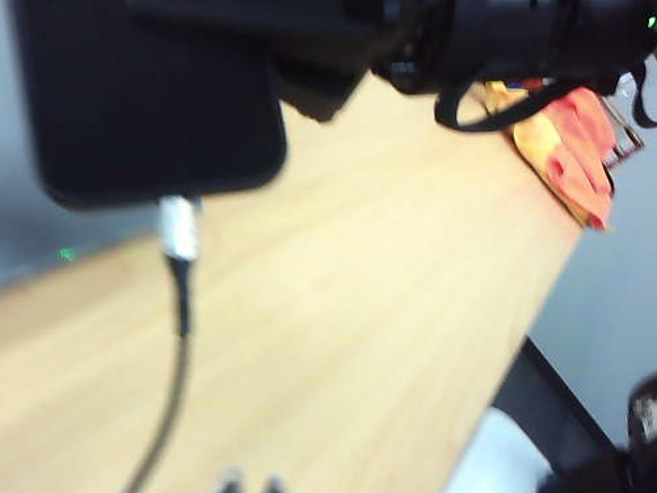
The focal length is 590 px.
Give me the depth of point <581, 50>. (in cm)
22.4 cm from the camera.
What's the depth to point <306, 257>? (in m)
Maybe 0.381 m.
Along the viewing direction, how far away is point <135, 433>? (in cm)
The depth is 23.8 cm.
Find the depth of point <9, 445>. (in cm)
Maybe 20.5 cm.
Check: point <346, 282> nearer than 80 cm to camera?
yes
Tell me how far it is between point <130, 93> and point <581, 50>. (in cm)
approx 16.1 cm
